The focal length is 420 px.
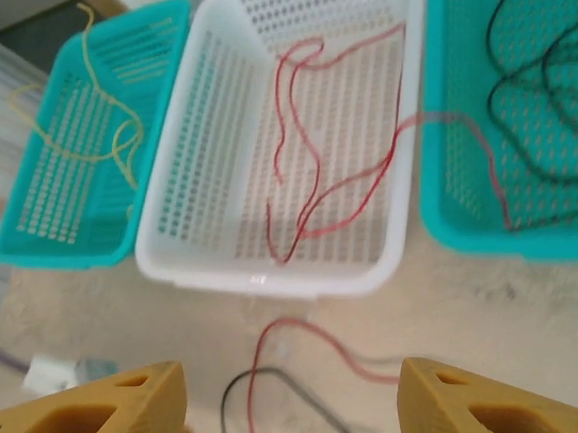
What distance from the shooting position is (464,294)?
0.36m

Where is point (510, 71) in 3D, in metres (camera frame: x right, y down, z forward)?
(0.209, -0.136, 0.398)

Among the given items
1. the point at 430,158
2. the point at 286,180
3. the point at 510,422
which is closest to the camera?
the point at 510,422

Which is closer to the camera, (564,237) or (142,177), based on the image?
(564,237)

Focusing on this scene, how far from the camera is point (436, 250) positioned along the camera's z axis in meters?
0.38

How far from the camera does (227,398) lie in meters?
0.43

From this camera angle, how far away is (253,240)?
474mm

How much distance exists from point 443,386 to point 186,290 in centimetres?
46.0

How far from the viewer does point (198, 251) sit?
0.46 meters

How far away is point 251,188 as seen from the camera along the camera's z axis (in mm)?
500

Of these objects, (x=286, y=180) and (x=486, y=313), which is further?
(x=286, y=180)

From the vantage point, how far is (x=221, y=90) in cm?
50.5

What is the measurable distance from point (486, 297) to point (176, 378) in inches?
12.75

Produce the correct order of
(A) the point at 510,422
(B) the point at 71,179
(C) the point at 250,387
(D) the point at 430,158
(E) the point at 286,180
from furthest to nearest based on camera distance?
(B) the point at 71,179 > (E) the point at 286,180 > (C) the point at 250,387 > (D) the point at 430,158 > (A) the point at 510,422

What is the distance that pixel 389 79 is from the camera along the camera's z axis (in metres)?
0.46

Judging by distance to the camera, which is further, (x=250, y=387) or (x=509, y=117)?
(x=250, y=387)

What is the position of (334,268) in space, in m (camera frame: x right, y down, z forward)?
(0.045, 0.052, 0.417)

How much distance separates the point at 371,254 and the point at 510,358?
0.471 ft

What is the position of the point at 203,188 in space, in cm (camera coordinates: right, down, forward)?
(-9.6, -3.1, 47.2)

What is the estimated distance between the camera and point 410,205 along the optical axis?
0.40m

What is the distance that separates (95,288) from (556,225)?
555 mm

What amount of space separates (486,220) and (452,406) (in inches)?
12.69

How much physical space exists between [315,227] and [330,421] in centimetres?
18.7
